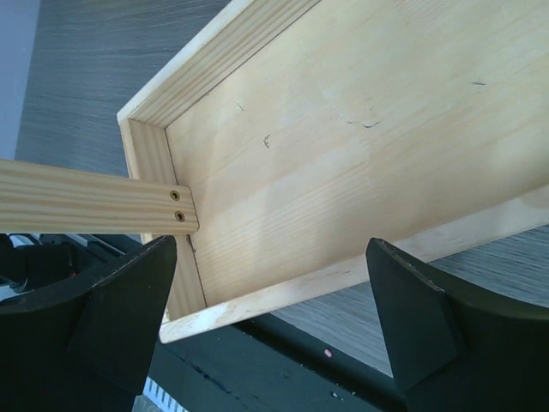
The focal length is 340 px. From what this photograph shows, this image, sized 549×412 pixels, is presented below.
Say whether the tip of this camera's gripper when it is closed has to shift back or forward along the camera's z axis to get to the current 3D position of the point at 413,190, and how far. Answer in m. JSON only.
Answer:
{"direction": "forward", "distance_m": 0.077}

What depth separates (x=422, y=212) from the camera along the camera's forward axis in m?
0.222

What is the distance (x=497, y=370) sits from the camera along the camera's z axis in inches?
2.45

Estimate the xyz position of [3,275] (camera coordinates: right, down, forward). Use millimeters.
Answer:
(-312, 79, 380)

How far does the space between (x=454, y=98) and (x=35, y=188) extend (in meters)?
0.283

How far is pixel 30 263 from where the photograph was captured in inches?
16.16

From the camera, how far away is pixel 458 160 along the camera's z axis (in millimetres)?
212

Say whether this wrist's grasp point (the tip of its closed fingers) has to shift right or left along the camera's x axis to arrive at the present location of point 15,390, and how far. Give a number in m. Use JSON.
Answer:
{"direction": "left", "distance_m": 0.047}

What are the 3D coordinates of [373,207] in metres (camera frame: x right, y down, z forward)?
(0.070, 0.001, 0.241)

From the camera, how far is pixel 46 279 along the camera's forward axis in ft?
1.390

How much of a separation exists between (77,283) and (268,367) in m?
0.234

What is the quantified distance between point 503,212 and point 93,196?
10.53 inches

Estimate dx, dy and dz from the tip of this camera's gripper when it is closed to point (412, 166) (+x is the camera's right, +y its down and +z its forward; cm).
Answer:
(9.6, -4.5, 7.8)

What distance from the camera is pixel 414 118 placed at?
0.228m

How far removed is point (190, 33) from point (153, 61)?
68 mm

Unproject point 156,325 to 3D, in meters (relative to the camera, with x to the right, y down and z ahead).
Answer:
(-0.046, 0.046, 0.128)

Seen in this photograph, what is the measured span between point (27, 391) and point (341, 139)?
233 millimetres

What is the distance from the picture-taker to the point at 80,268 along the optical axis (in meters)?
0.452

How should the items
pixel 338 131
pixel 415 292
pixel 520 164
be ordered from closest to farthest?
pixel 415 292 < pixel 520 164 < pixel 338 131

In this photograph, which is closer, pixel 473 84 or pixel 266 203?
pixel 473 84

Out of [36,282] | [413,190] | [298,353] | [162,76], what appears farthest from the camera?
[36,282]

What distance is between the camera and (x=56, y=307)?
0.072m

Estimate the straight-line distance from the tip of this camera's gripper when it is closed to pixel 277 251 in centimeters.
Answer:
13.6

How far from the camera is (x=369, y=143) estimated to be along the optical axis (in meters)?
0.245

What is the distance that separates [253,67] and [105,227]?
19.0cm

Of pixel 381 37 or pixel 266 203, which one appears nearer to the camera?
pixel 381 37

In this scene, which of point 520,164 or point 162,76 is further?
point 162,76
